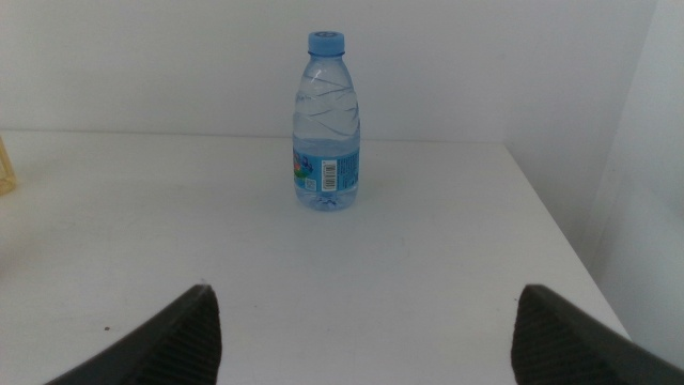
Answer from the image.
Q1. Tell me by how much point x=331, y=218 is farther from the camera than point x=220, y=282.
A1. around 0.088 metres

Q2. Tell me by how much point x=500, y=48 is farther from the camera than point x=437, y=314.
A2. around 0.222 metres

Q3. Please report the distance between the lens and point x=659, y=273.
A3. around 0.537 metres

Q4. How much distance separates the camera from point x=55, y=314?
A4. around 0.344 metres

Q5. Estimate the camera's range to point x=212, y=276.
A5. around 0.386 metres

